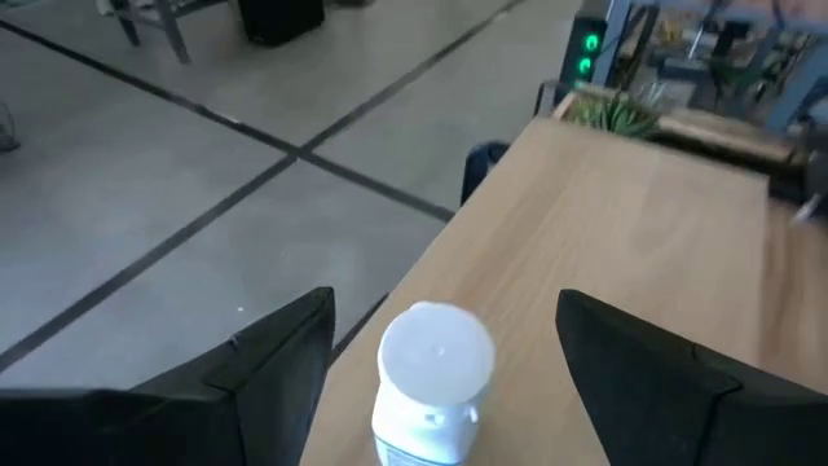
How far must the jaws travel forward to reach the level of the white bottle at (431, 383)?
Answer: 1.3 centimetres
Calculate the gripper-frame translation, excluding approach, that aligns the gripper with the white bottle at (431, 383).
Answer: left 0.5 centimetres, then down 3.4 centimetres
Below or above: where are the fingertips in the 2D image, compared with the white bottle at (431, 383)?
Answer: above
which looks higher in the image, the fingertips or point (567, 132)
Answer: point (567, 132)
